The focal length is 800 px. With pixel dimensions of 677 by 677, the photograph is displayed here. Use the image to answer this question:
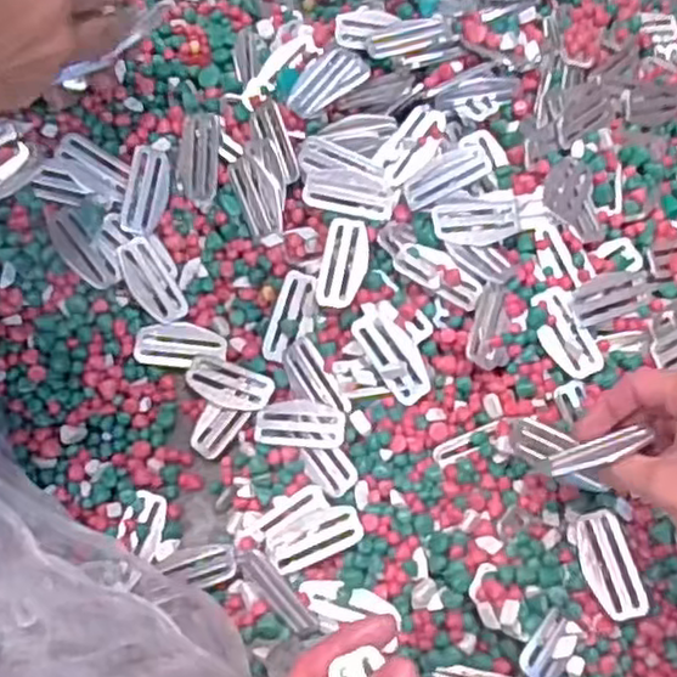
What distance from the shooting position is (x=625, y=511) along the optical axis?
47.1 cm

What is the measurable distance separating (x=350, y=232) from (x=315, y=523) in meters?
0.186

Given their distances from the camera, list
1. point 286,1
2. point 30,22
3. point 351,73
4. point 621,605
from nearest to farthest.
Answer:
1. point 30,22
2. point 621,605
3. point 351,73
4. point 286,1

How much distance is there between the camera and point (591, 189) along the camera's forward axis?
537 millimetres

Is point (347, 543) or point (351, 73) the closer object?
point (347, 543)

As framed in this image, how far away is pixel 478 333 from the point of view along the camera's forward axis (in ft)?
1.637

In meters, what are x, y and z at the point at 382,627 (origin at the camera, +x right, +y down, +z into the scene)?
(0.019, 0.126, 0.356)

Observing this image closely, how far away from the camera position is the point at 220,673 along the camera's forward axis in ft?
1.415

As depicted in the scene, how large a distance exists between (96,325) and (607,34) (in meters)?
0.426

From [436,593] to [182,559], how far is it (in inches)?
6.05

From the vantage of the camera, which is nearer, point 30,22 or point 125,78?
point 30,22

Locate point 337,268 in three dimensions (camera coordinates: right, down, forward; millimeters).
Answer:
(-1, -46, 524)

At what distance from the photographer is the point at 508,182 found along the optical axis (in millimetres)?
540

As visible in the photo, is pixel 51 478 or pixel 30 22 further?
pixel 51 478

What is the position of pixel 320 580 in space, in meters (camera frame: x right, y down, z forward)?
(-0.011, 0.144, 0.486)

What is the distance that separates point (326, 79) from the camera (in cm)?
56.5

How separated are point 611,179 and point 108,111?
351 mm

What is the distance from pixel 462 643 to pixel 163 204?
0.340 meters

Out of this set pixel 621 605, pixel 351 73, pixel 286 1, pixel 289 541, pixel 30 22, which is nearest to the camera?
pixel 30 22

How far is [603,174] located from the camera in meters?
0.541

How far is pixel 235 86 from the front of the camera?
0.579 meters

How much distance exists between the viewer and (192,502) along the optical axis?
513mm

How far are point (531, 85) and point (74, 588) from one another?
0.432 metres
